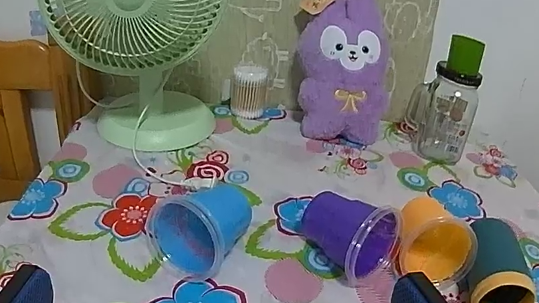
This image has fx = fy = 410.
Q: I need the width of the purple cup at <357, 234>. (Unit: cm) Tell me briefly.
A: Around 6.1 cm across.
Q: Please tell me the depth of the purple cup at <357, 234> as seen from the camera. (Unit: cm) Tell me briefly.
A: Estimated at 32.6 cm.
